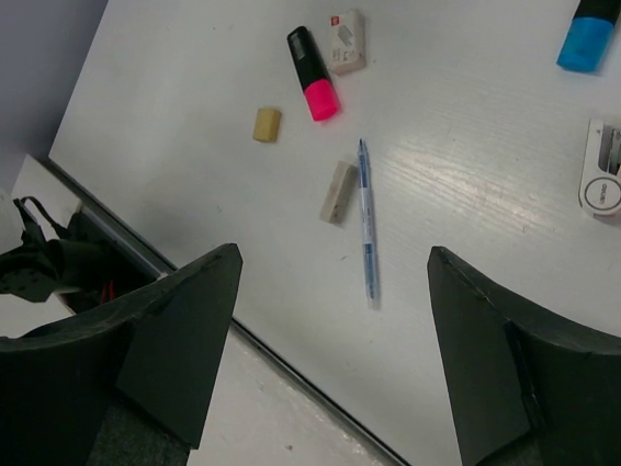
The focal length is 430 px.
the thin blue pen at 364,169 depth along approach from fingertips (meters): 0.179
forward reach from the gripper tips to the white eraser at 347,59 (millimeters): 264
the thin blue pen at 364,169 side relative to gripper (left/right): right
